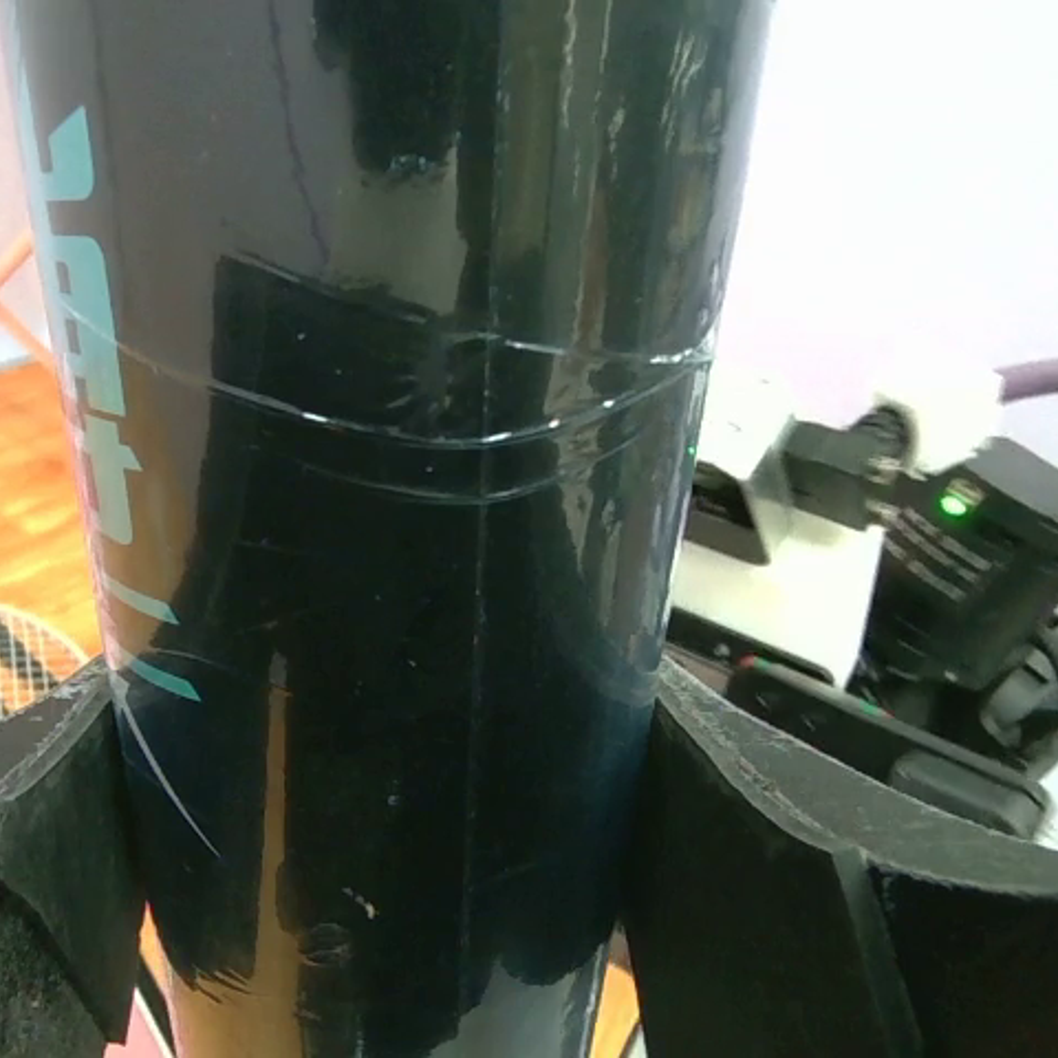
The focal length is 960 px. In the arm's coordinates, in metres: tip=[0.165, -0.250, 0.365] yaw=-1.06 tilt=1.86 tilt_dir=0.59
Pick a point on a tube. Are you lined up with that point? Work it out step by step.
Tube: pixel (386, 203)
Going straight down, the gripper lands: below the picture
Error right in the picture ≈ -0.022 m
Error up in the picture ≈ -0.043 m, ignoring height (the point only appears above the landing spot because of the viewpoint)
Picture right, in the arm's axes = (cos(yaw), sin(yaw)) = (cos(-1.06), sin(-1.06)) = (0.489, -0.872)
Picture up, in the arm's axes = (-sin(yaw), cos(yaw)) = (0.872, 0.489)
Move = error right * picture right + error up * picture up = -0.022 * (0.489, -0.872) + (-0.043) * (0.872, 0.489) = (-0.048, -0.002) m
New position = tip + move = (0.165, -0.250) + (-0.048, -0.002) = (0.117, -0.252) m
Length of the move = sqrt((-0.048)^2 + (-0.002)^2) = 0.048 m
Lined up (within 0.02 m)? 0.048 >= 0.02, so no
